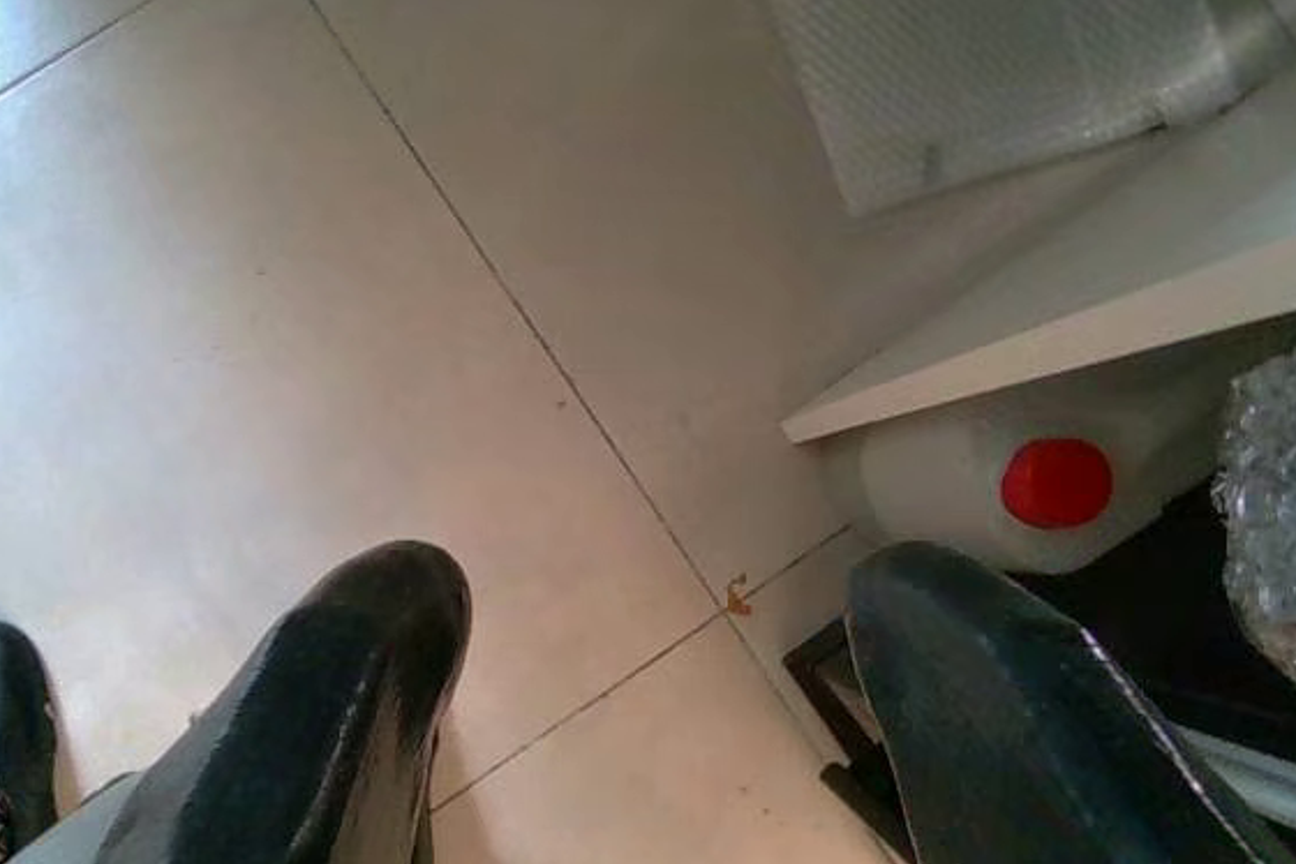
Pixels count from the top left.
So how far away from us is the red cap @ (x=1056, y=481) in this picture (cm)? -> Roughly 47.5 centimetres.
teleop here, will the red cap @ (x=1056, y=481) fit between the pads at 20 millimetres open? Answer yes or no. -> no
